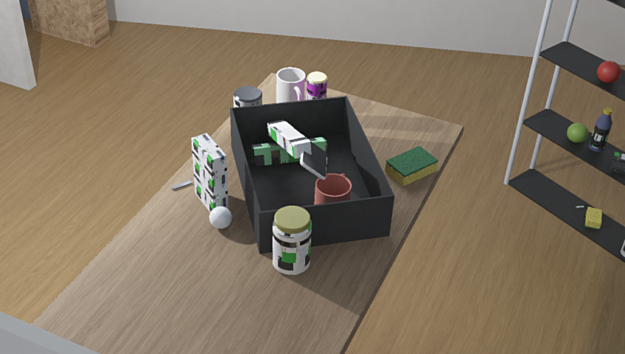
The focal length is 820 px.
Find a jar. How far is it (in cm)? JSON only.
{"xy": [291, 240], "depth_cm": 168.4}
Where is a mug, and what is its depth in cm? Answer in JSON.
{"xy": [290, 85], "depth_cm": 218.4}
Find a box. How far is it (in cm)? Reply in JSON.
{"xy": [289, 138], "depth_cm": 191.4}
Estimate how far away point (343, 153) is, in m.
2.094
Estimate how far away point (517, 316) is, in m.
2.909
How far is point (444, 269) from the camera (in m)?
3.076
